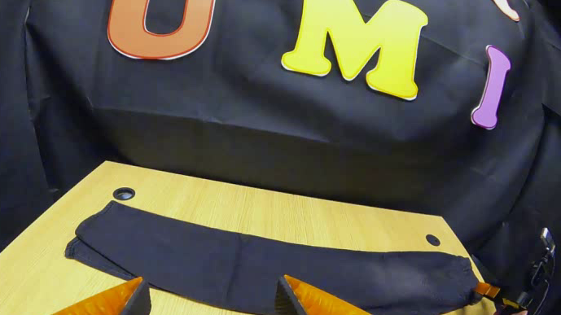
Input: Is the distance from the camera to the cuffs at x=92, y=241 smaller than the distance from the camera to the surface at x=181, y=146?
A: Yes B: No
Output: A
Input: Tell me how far it is between the surface at x=168, y=283 and the cuffs at x=92, y=241.
A: 0.10 metres B: 0.16 metres
Output: B
Input: Estimate how far from the lens the surface at x=414, y=302 is.
A: 0.87 metres B: 0.40 metres C: 0.27 metres D: 0.59 metres
Output: B
Input: Relative to the camera, is the surface at x=168, y=283 nearer than the surface at x=418, y=162?
A: Yes B: No
Output: A
Input: Which is further off, the surface at x=255, y=299 or the surface at x=254, y=133?
A: the surface at x=254, y=133 B: the surface at x=255, y=299
Output: A
Input: Can you tell if the surface at x=236, y=53 is more than 1 metre away from the camera?
A: No B: Yes
Output: A
Input: How far is the surface at x=236, y=53 away from the surface at x=255, y=299?
A: 1.07 metres B: 0.56 metres
Output: B
